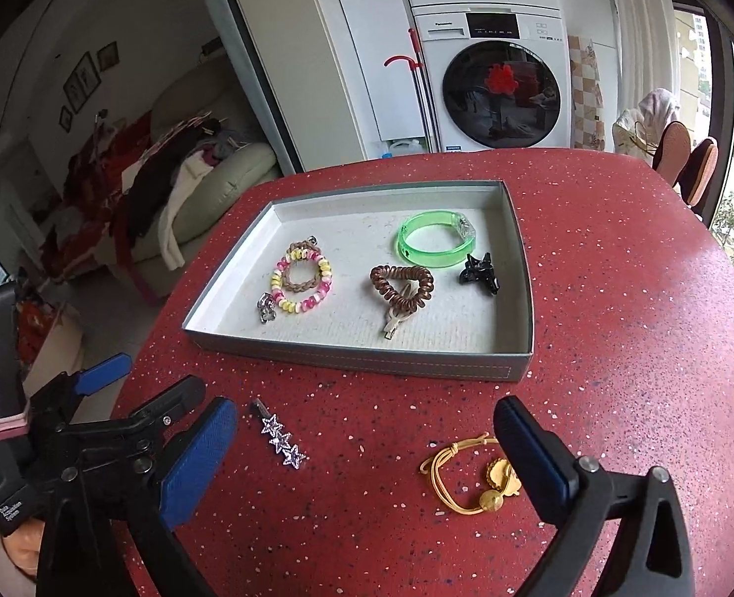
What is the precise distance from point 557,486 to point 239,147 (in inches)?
52.56

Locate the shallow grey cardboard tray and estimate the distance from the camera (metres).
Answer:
(363, 361), 0.201 metres

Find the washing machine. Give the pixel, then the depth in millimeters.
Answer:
(502, 83), 896 millimeters

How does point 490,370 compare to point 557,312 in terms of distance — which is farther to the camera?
point 557,312

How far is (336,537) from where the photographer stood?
0.141 m

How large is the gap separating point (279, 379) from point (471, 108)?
4.117ft

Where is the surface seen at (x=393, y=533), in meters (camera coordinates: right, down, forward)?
(0.016, 0.135, 0.138)

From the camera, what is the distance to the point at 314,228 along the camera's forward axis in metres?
0.363

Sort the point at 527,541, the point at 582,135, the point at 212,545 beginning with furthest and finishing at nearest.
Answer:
the point at 582,135, the point at 212,545, the point at 527,541

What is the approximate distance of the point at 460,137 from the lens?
3.714 ft

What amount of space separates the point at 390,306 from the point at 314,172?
36.5 cm

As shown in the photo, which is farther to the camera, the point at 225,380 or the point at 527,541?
the point at 225,380

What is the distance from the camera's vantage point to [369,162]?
0.478 m

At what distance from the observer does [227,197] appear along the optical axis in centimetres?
87.2

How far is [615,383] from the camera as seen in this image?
155mm

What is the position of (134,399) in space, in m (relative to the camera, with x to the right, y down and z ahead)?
(-0.265, 0.111, 0.258)

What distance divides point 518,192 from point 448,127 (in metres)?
0.999

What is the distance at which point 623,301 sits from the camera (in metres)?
0.194

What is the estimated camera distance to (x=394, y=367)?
0.651 feet

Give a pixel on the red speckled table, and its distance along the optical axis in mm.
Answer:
(621, 282), 207 mm
